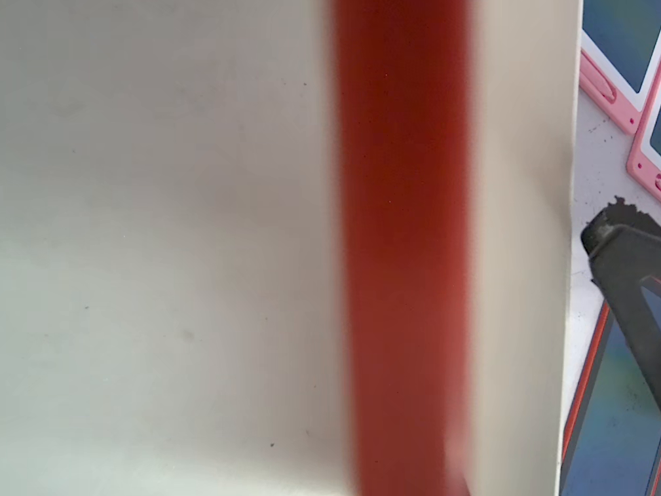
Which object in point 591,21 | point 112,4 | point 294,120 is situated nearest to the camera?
point 112,4

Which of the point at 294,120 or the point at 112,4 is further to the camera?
the point at 294,120

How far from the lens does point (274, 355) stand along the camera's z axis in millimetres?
198

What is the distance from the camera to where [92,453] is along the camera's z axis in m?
0.179

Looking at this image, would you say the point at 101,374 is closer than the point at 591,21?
Yes

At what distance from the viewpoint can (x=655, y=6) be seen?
0.850 ft

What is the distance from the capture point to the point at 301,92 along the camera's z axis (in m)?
0.188

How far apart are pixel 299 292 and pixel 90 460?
0.287 feet

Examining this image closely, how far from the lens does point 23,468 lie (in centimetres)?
17.3

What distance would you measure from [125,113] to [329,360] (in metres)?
0.119

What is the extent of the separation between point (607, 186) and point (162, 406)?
0.278m

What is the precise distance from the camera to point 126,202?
0.173m

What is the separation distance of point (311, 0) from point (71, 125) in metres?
0.095

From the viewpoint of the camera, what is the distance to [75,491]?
0.587ft

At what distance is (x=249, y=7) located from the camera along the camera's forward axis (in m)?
0.177

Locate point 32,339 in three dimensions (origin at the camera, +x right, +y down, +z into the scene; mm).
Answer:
(-91, 27, 169)

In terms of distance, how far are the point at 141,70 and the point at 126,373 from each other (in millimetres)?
99

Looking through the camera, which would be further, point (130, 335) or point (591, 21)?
point (591, 21)

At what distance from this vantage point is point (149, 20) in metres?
0.168

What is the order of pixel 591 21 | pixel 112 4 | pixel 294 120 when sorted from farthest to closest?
pixel 591 21 → pixel 294 120 → pixel 112 4

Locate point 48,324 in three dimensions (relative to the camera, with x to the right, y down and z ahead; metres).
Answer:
(-0.087, 0.023, 0.170)

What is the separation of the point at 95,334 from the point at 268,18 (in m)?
0.124

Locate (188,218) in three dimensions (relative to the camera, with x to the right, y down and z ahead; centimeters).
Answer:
(-4.9, -1.0, 18.0)
